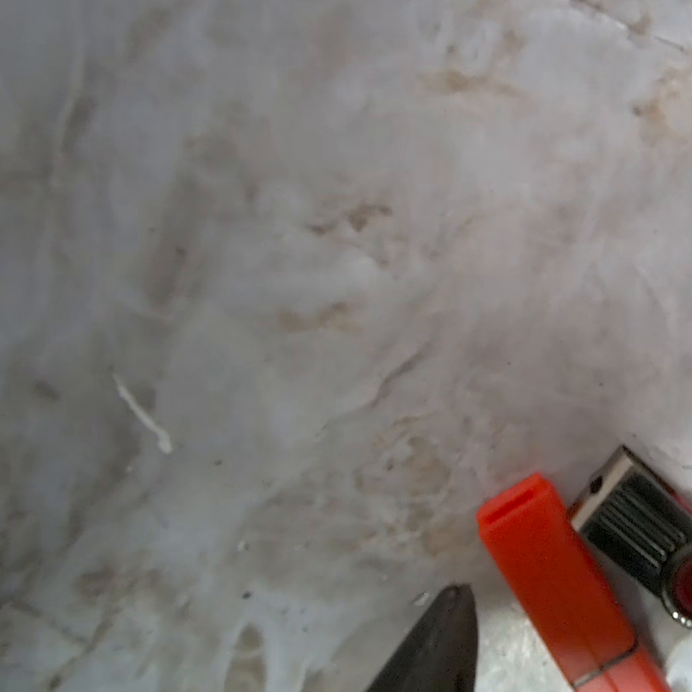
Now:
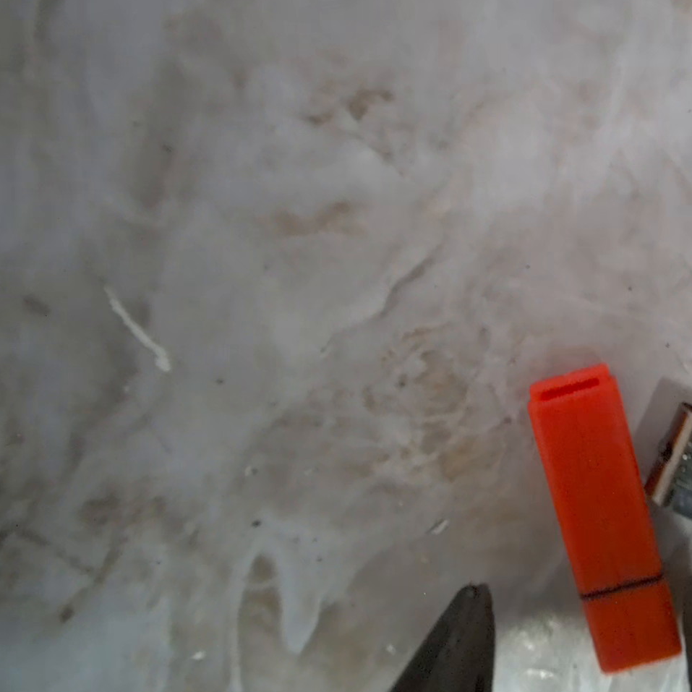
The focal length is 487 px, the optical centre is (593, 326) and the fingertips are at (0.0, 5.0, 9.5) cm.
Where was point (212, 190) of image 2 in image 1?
[220, 289]
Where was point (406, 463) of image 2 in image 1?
[392, 539]
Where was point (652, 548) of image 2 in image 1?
[621, 621]
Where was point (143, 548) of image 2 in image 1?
[135, 619]
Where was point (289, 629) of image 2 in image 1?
out of view
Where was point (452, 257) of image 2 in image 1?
[440, 353]
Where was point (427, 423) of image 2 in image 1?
[412, 503]
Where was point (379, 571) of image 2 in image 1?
[363, 641]
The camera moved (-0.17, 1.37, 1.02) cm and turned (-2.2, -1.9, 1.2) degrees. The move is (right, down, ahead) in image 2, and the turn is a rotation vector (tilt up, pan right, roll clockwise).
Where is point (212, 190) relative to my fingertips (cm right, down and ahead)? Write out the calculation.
In image 1: (220, 289)
Lens distortion: small
Corrected for the turn = (220, 289) rotated by (2.2, 1.9, -1.2) degrees = (243, 279)
Disparity in y = 279 - 190 = 89 px
Pixels from centre = 279 - 326 = -47 px
Depth = (focal length × move down - pixels from centre × move ahead) / disparity = (487 × 1.37 - (-47) × 1.02) / 89 = (667.19 - (-47.94)) / 89 = 715.13 / 89 = 8.0 cm
Right of the camera = (x - centre x) × depth / focal length = (212 - 593) × 8.0 / 487 = -6.3 cm
Down from the camera = (y - centre y) × depth / focal length = (190 - 326) × 8.0 / 487 = -2.2 cm
Offset = (right, down, depth) - fingertips = (-6.3, -2.2, 8.0) - (0.0, 5.0, 9.5) = (-6.3, -7.2, -1.5) cm
If I closed now, would that point be between the fingertips? no
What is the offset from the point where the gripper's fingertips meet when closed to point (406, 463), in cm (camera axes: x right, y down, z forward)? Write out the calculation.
In image 1: (392, 539)
Lens distortion: small, but non-square pixels can throw off triangulation
Depth ≈ 9.4 cm
Right of the camera = (x - centre x) × depth / focal length = (406 - 593) × 9.4 / 487 = -3.6 cm
Down from the camera = (y - centre y) × depth / focal length = (463 - 326) × 9.4 / 487 = 2.6 cm
Offset = (right, down, depth) - fingertips = (-3.6, 2.6, 9.4) - (0.0, 5.0, 9.5) = (-3.6, -2.4, -0.1) cm
If I closed now, would that point be between the fingertips? no
